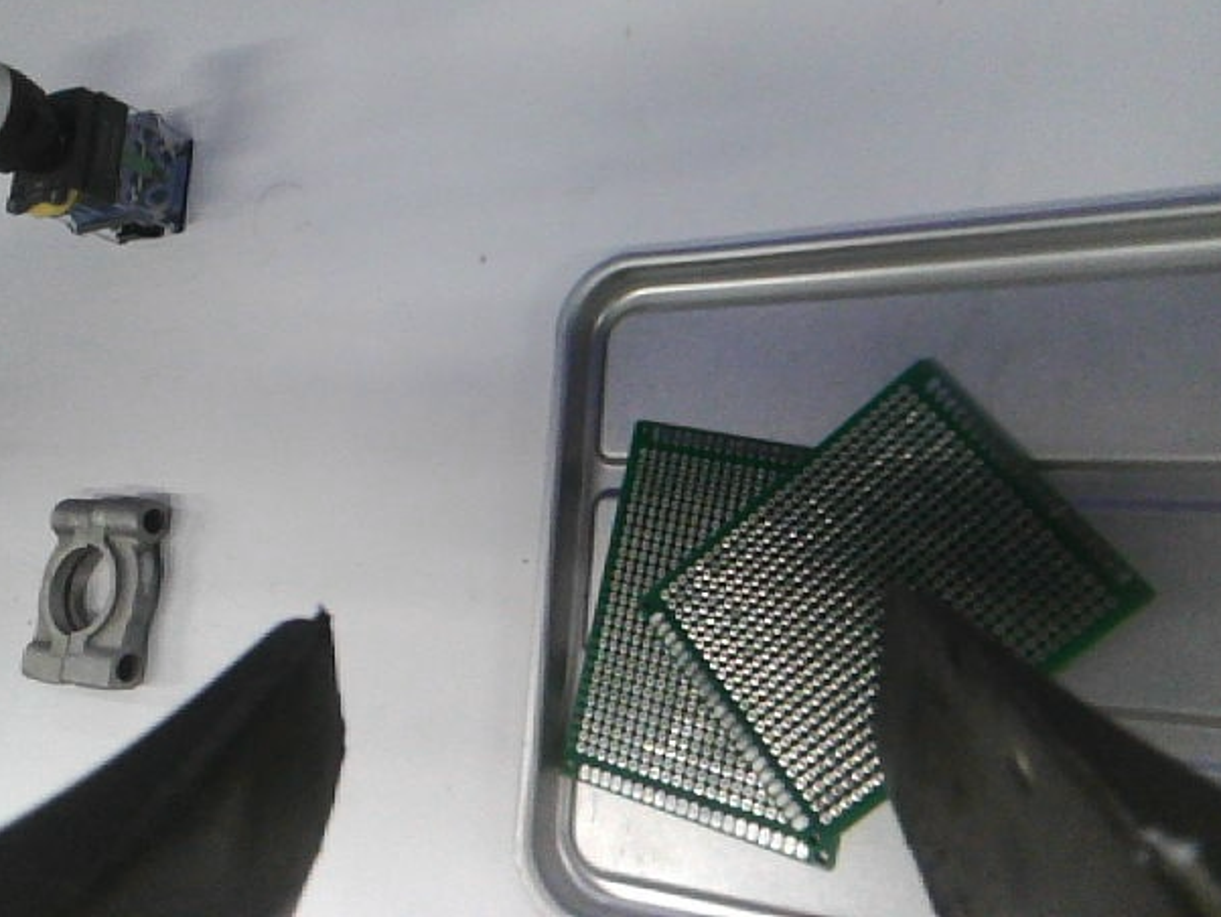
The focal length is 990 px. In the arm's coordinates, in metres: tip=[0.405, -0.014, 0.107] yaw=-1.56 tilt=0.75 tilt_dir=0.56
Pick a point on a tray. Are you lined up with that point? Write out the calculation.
Tray: at (1088, 323)
Going straight down, the gripper lands at: (802, 672)
Offset right in the image ~ 0.058 m
Offset up in the image ~ 0.058 m
Image right, in the arm's axes = (cos(yaw), sin(yaw)) = (cos(-1.56), sin(-1.56)) = (0.011, -1.000)
Image up, in the arm's axes = (-sin(yaw), cos(yaw)) = (1.000, 0.011)
Move = offset right * image right + offset up * image up = 0.058 * (0.011, -1.000) + 0.058 * (1.000, 0.011) = (0.059, -0.057) m
Target = tip + move = (0.405, -0.014) + (0.059, -0.057) = (0.464, -0.071) m
Distance to move = sqrt(0.059**2 + (-0.057)**2) = 0.082 m
Lined up (within 0.02 m)? 0.082 >= 0.02, so no
